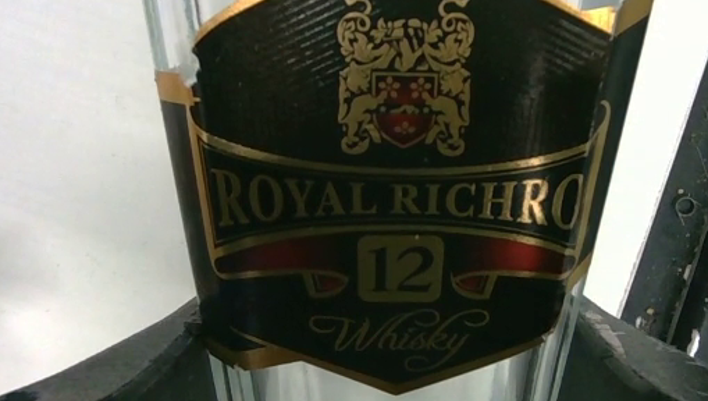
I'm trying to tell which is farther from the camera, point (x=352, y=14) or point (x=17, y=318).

Point (x=17, y=318).

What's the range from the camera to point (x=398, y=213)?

7.9 cm.

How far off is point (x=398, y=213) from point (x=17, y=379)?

22.6 cm.

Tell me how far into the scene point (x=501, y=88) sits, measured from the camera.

7.0 cm.

